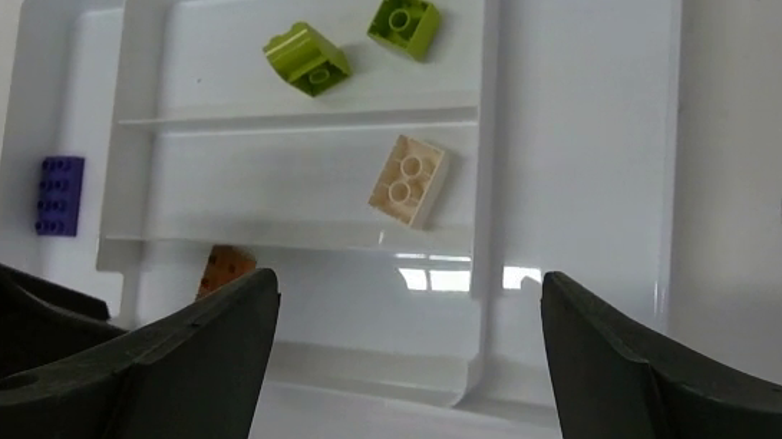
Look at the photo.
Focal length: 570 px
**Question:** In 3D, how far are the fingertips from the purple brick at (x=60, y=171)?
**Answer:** Around 41 cm to the purple brick at (x=60, y=171).

